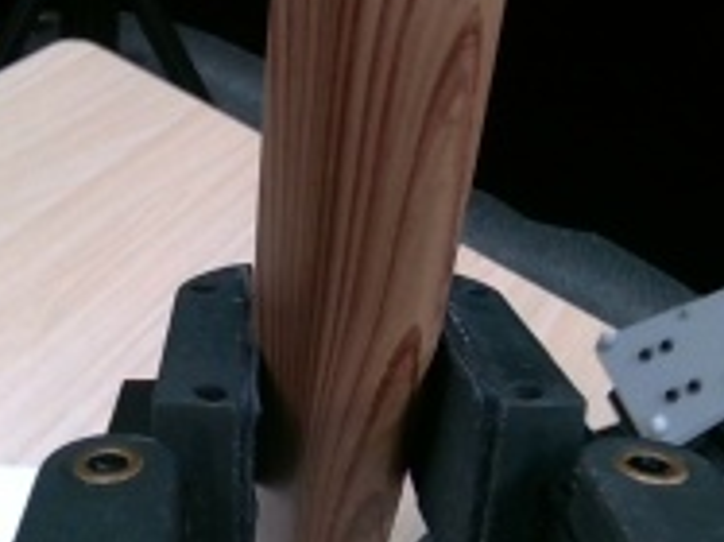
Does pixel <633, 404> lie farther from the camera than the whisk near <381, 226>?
yes
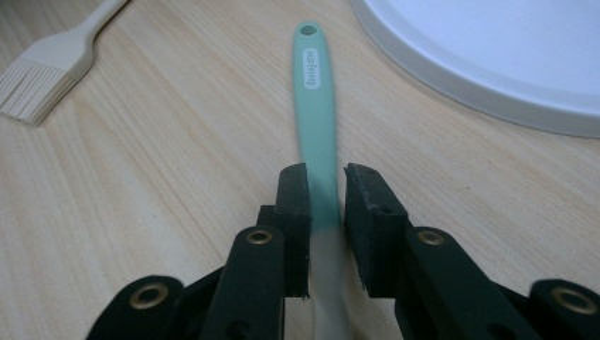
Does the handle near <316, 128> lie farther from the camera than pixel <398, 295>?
yes
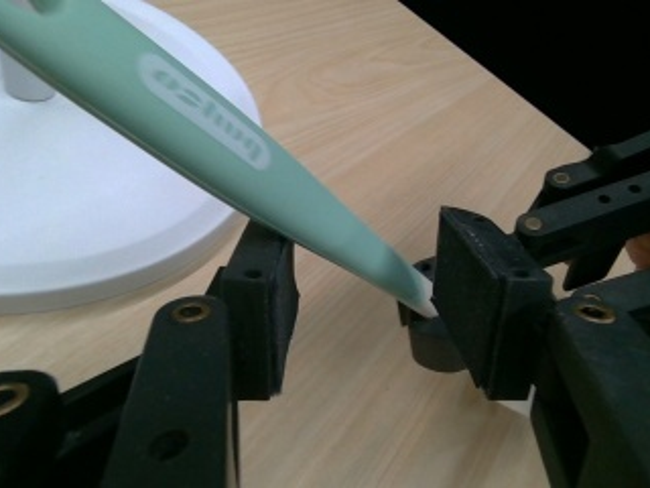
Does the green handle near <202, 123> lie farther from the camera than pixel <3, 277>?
no
